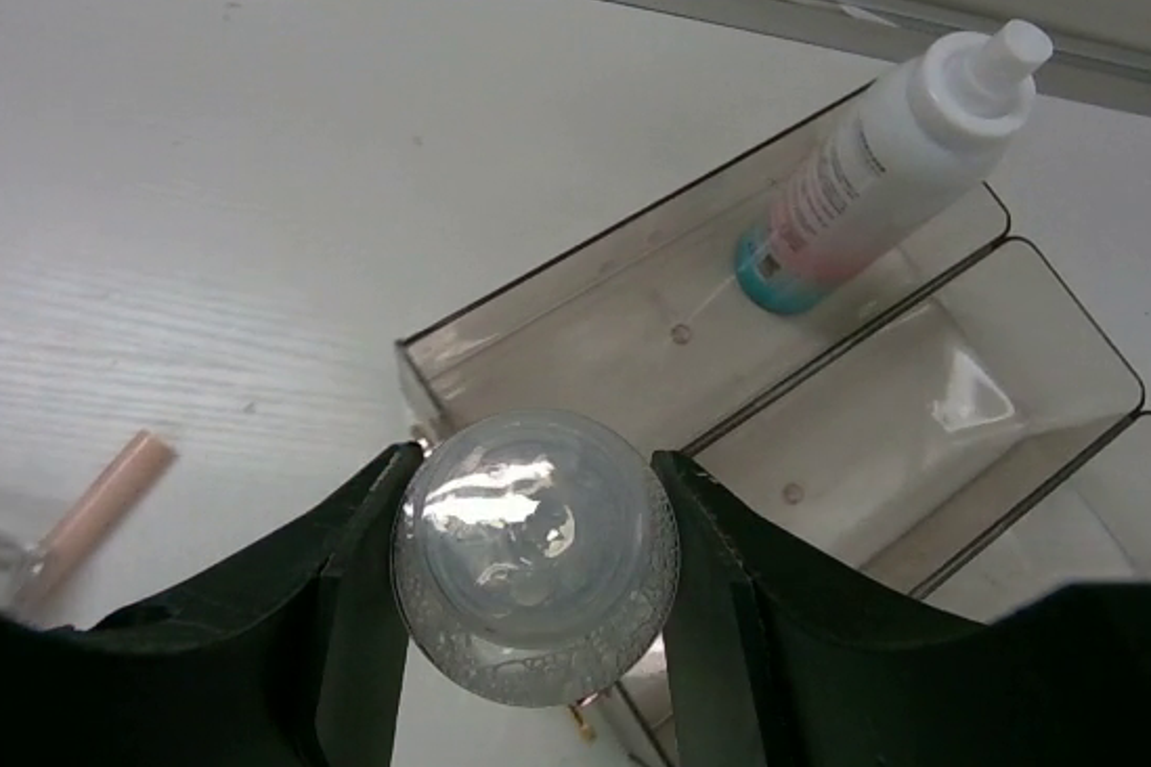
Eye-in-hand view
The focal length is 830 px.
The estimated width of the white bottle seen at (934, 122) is 4.2 centimeters.
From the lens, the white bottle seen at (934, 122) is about 22.7 centimeters away.
